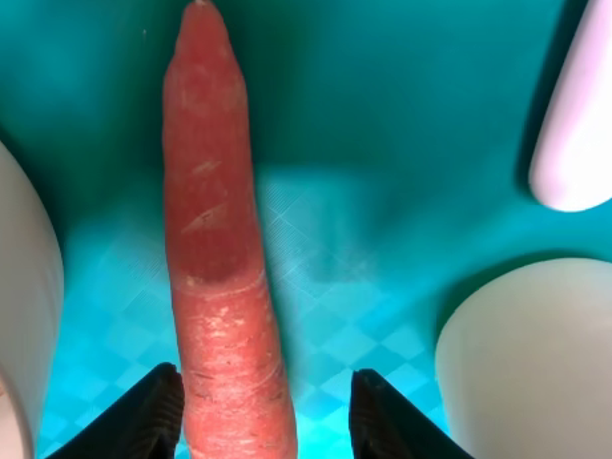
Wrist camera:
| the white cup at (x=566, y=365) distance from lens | 0.095 metres. |
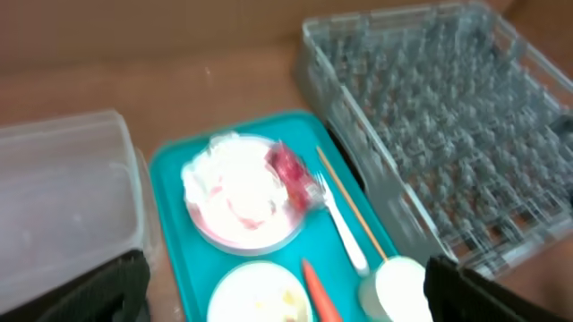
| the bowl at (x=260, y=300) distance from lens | 0.370 metres. |
